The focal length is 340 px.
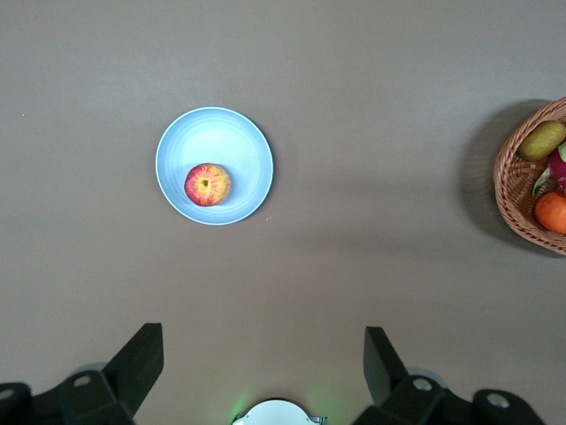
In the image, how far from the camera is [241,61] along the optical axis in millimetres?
563

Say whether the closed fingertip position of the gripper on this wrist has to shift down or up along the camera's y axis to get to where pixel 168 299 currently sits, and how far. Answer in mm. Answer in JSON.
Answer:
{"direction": "down", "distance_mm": 99}

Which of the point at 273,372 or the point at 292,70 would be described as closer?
the point at 292,70

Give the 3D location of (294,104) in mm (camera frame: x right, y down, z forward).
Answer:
(15, -190, 579)

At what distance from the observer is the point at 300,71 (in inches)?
22.33

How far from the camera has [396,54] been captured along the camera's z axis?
0.562m

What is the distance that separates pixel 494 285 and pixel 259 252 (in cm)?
46.0

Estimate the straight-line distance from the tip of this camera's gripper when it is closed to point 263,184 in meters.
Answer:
0.447

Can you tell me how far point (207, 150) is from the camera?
1.943ft

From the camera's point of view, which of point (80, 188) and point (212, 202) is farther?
point (80, 188)

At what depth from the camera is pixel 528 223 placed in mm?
586

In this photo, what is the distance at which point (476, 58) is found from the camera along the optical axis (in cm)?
56.4

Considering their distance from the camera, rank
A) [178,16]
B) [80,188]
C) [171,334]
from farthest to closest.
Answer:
[171,334] > [80,188] > [178,16]

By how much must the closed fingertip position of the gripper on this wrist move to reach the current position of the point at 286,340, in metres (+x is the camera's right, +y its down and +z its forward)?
(0.013, 0.186, 0.520)

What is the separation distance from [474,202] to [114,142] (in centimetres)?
65.1

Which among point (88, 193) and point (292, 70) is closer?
point (292, 70)

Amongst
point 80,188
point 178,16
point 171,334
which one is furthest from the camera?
point 171,334

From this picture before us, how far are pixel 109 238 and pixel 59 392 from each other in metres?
0.594

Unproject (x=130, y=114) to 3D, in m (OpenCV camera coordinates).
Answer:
(-0.265, -0.173, 0.581)

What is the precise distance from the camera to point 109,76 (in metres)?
0.567

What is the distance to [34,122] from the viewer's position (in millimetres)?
584

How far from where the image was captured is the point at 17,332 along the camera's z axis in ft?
2.223

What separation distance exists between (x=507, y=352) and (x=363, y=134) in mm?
537

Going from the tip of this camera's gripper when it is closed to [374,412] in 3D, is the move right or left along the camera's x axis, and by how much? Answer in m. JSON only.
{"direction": "right", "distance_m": 0.033}

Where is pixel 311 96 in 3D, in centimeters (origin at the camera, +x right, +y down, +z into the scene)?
(4.4, -20.1, 57.7)

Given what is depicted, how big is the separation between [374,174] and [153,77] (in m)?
0.412

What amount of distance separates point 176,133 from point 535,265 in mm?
706
